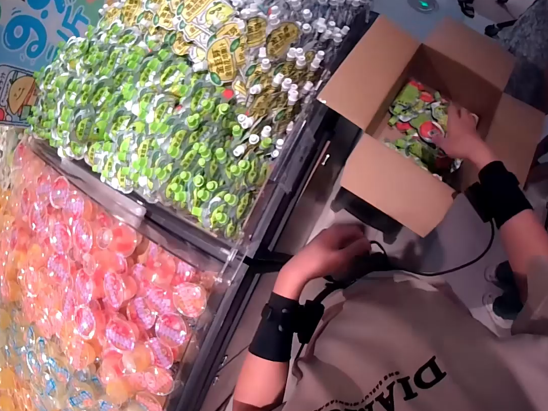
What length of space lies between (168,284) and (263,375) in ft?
0.921

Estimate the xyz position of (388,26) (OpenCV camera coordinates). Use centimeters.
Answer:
(26.0, -43.9, 62.8)

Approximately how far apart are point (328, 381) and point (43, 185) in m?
0.759

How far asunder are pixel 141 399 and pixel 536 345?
0.750 m

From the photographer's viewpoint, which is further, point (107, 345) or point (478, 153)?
point (107, 345)

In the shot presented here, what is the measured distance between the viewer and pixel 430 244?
1452 mm

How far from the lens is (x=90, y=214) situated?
644mm

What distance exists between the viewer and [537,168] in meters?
1.274

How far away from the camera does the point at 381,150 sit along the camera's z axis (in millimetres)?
602

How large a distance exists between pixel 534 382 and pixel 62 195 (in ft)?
2.741

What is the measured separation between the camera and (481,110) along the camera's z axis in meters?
0.706

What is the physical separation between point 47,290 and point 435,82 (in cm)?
113.7

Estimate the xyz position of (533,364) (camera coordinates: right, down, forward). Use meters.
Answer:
(0.177, 0.112, 0.139)

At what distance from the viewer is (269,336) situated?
441mm

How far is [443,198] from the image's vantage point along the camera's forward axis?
0.566m

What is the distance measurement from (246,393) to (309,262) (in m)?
0.232

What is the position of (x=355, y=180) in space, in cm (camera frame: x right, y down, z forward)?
(16.5, -5.1, 61.6)

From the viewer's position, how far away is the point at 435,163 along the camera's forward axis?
2.294 feet

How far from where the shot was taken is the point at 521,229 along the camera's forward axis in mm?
339
